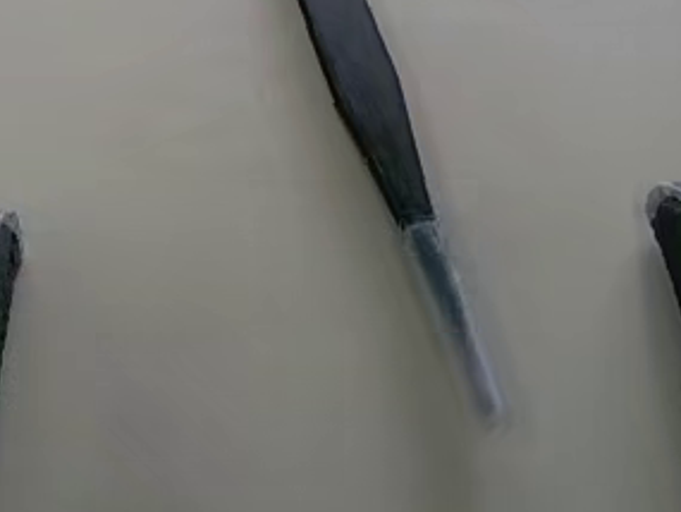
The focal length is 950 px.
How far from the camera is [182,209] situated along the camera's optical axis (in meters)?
0.107

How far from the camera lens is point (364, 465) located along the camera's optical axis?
95 mm

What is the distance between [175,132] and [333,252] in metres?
0.025

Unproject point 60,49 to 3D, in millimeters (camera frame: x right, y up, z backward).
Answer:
(-36, 27, -117)

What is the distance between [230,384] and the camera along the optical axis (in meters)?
0.097

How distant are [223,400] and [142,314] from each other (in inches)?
0.51

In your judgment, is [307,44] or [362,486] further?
[307,44]

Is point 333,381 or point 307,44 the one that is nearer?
point 333,381

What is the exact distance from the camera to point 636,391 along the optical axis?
0.101 m

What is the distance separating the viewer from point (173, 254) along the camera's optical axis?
4.08 inches

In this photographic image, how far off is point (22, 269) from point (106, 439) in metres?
0.022

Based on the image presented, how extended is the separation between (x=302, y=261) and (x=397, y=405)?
0.018 meters

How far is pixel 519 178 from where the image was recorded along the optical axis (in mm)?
111

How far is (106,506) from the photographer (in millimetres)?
91

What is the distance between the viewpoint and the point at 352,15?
119 millimetres

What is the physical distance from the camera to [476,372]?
0.100 m

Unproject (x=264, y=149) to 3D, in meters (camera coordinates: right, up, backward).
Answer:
(-0.009, 0.013, -0.111)

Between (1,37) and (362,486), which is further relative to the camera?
(1,37)

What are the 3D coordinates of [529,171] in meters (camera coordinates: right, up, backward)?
(0.022, 0.010, -0.112)

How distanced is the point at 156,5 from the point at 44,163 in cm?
2.9
